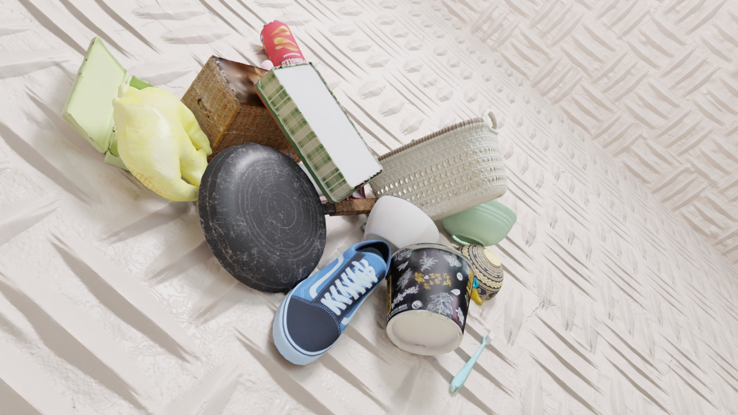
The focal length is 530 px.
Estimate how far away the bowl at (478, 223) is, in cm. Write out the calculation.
Edge pixels: (451, 238), (516, 214)
Physical span ≈ 13.4 cm
Apparent span = √((516 - 451)² + (238 - 214)²) = 69 px
Distance from the camera = focal length · physical span / apparent span = 530 · 13.4 / 69 = 102.9 cm
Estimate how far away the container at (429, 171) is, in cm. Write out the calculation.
Edge pixels: (375, 196), (499, 145)
Physical span ≈ 23.4 cm
Apparent span = √((499 - 375)² + (196 - 145)²) = 134 px
Distance from the camera = focal length · physical span / apparent span = 530 · 23.4 / 134 = 92.6 cm
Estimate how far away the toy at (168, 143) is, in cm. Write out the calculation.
Edge pixels: (164, 89), (164, 198)
Physical span ≈ 13.6 cm
Apparent span = 198 - 89 = 109 px
Distance from the camera = focal length · physical span / apparent span = 530 · 13.6 / 109 = 66.1 cm
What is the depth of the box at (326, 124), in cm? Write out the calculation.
Edge pixels: (275, 67), (357, 188)
Physical span ≈ 21.3 cm
Apparent span = √((357 - 275)² + (188 - 67)²) = 146 px
Distance from the camera = focal length · physical span / apparent span = 530 · 21.3 / 146 = 77.3 cm
